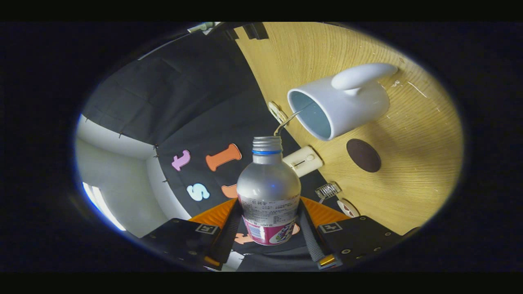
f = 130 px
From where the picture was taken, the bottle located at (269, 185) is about 10.3 centimetres away.
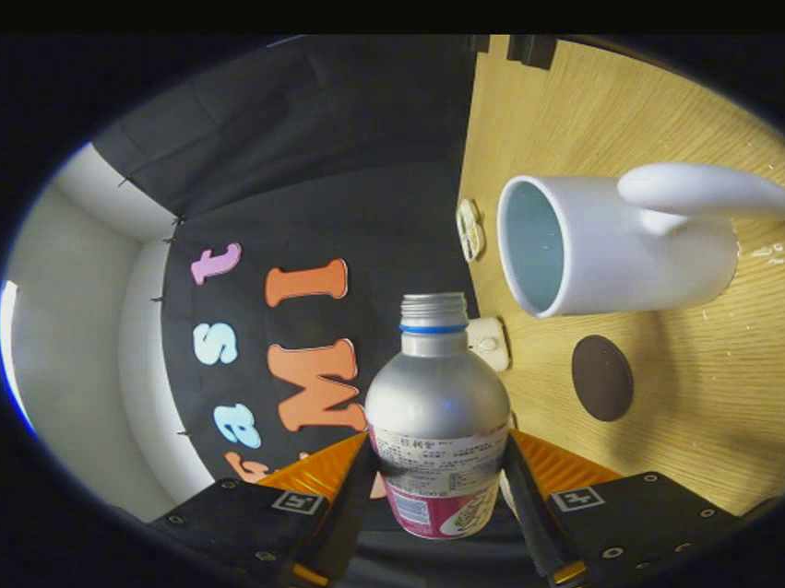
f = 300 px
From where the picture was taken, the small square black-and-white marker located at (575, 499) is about 6.6 centimetres away.
